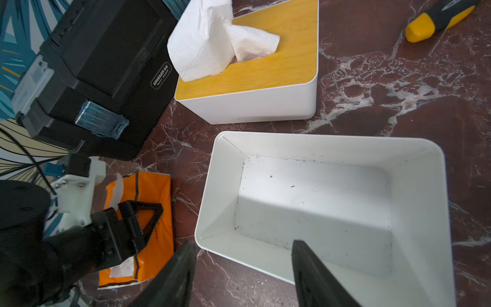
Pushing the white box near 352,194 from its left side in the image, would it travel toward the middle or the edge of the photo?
The edge.
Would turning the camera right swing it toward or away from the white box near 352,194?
Toward.
